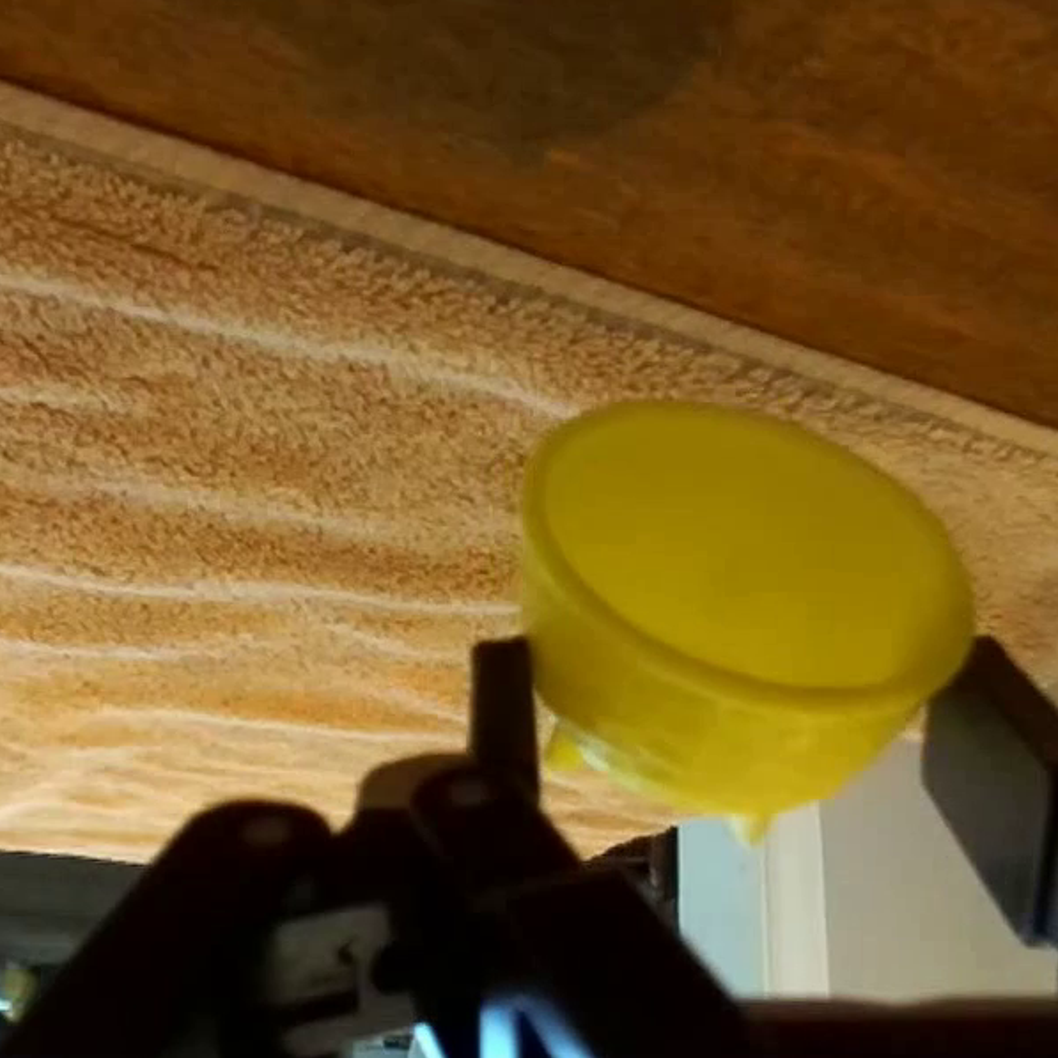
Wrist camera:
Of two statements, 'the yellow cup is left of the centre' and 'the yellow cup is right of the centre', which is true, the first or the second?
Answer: the second
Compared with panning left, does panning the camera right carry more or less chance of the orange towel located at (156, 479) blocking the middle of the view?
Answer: less
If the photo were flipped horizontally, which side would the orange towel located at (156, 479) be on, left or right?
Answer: right
